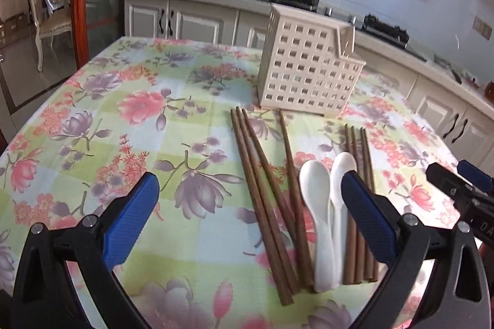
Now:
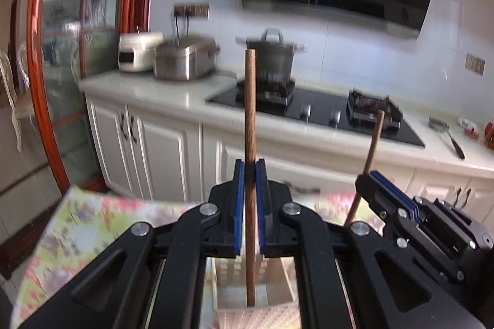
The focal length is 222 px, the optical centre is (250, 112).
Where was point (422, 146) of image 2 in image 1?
[425, 61]
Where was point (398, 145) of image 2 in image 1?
[404, 52]
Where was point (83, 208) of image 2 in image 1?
[135, 43]
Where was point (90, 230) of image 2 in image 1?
[142, 52]
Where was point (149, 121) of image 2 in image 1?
[189, 14]
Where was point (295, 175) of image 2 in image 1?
hidden
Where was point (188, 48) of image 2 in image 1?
out of view
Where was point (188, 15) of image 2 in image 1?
out of view
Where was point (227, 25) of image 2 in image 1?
out of view
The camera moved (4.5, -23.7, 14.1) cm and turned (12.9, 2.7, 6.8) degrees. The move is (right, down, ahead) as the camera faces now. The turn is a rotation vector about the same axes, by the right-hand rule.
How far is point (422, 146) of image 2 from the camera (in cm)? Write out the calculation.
In image 1: (425, 61)
Lens distortion: too large to triangulate
Depth by eye: about 57.2 cm
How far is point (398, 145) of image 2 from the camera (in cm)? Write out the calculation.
In image 1: (404, 52)
Lens distortion: too large to triangulate
Depth by eye: about 58.0 cm
